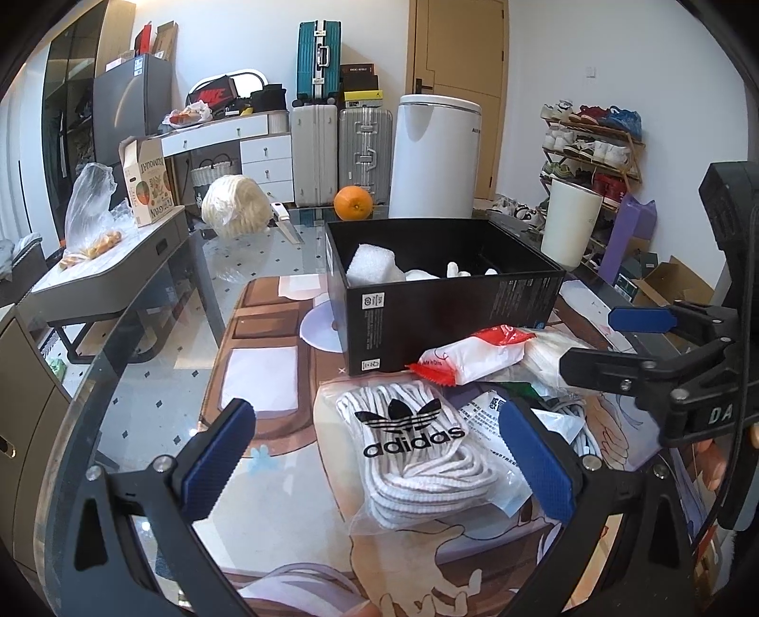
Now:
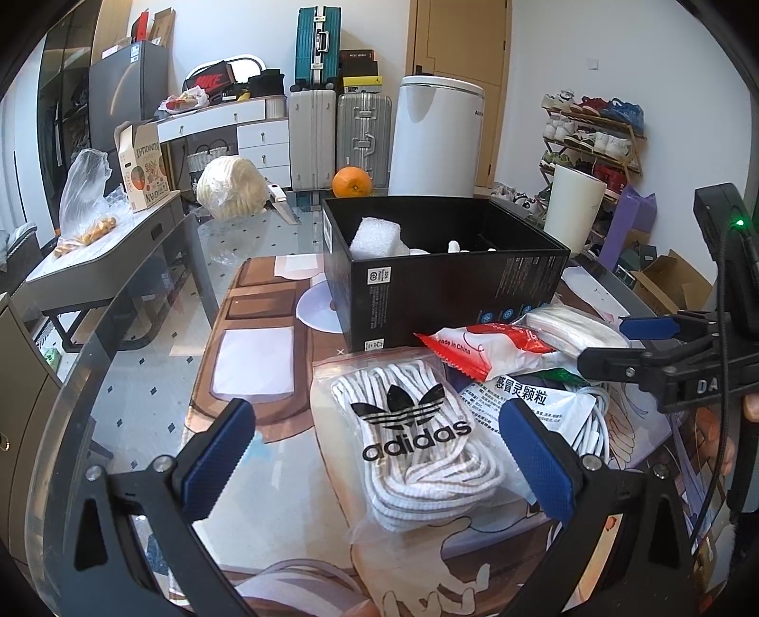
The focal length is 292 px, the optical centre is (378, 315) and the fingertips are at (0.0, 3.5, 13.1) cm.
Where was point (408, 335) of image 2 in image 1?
[403, 355]
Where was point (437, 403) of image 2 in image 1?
[433, 413]
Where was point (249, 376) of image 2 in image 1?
[256, 392]
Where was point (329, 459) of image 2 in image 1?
[331, 471]
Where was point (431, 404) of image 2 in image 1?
[428, 414]
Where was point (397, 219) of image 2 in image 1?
[392, 245]
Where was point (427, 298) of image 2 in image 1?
[421, 321]
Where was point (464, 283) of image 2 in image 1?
[457, 306]
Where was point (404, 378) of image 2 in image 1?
[405, 394]
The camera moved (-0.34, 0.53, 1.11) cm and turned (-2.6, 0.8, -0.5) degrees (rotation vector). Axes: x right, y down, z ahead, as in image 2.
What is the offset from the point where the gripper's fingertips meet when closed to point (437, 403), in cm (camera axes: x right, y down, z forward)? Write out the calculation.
Same point in image 1: (433, 413)
Lens distortion: too large to triangulate
Depth ≈ 12.9 cm
Right of the camera ≈ 2.7 cm
Down from the camera ≈ 4.1 cm
From the fingertips = (right, down, depth) − fingertips = (2.7, 4.1, 12.9) − (0.0, 3.5, 13.1) = (2.7, 0.6, -0.2) cm
Between the fingers? maybe
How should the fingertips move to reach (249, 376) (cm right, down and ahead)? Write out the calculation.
Same point in image 1: (256, 392)
Lens distortion: small
With the camera's turn undone = (256, 392) rotated by (2.6, -0.8, 0.5) degrees = (252, 377)
Disparity in x = 252 − 249 = 3 px, too small to triangulate
Depth ≈ 17.4 cm
Right of the camera ≈ -8.4 cm
Down from the camera ≈ 3.9 cm
From the fingertips = (right, down, depth) − fingertips = (-8.4, 3.9, 17.4) − (0.0, 3.5, 13.1) = (-8.4, 0.4, 4.3) cm
Between the fingers? no
